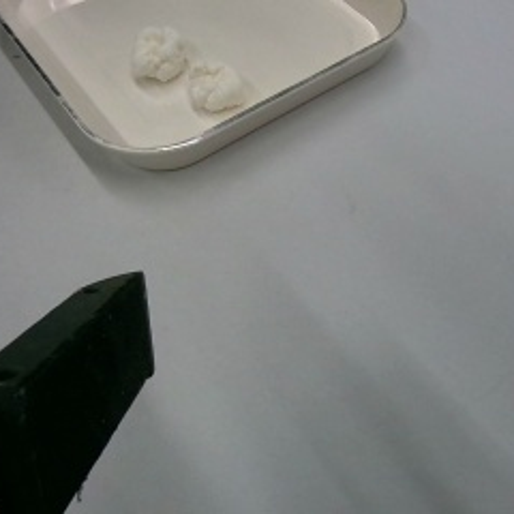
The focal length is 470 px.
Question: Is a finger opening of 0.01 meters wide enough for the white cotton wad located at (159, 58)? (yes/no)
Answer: No

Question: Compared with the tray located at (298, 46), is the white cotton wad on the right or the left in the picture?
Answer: Left

